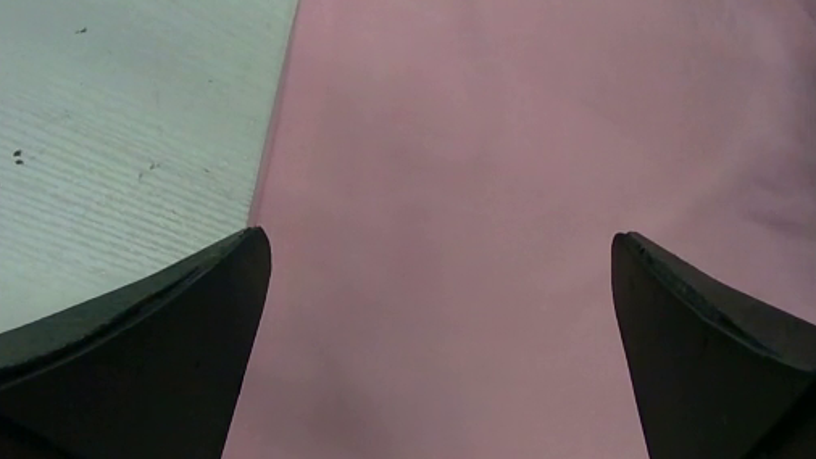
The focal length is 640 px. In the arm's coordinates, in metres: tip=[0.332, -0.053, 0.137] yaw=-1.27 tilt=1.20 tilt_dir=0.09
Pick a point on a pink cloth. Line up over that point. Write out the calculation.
Pink cloth: at (565, 42)
Where the gripper would land: (308, 280)
Offset right in the image ≈ 0.124 m
Offset up in the image ≈ 0.131 m
Image right, in the arm's axes = (cos(yaw), sin(yaw)) = (cos(-1.27), sin(-1.27)) = (0.296, -0.955)
Image up, in the arm's axes = (-sin(yaw), cos(yaw)) = (0.955, 0.296)
Move = offset right * image right + offset up * image up = 0.124 * (0.296, -0.955) + 0.131 * (0.955, 0.296) = (0.162, -0.080) m
Target = tip + move = (0.332, -0.053) + (0.162, -0.080) = (0.494, -0.133) m
Length of the move = sqrt(0.162^2 + (-0.080)^2) = 0.181 m
Lined up to begin with (within 0.02 m)? 0.181 >= 0.02, so no
